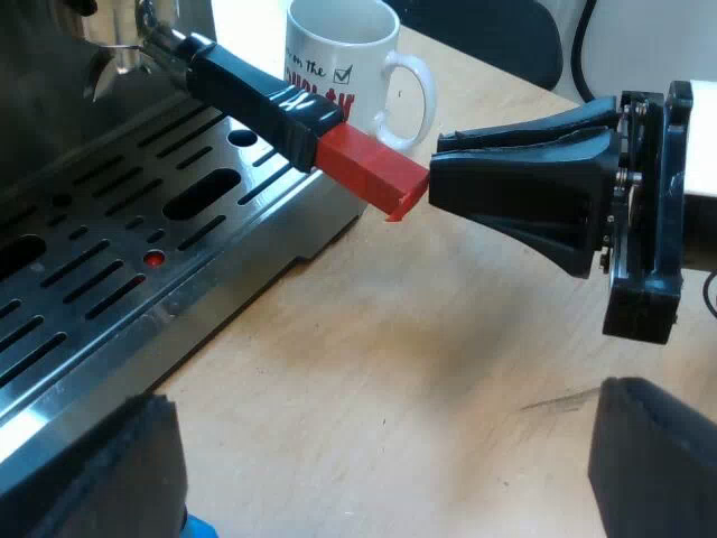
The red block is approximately 2.4 cm in width.
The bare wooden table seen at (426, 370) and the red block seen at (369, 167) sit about 16.8 cm from each other.
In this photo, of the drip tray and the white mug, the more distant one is the white mug.
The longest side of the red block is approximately 4.8 cm.
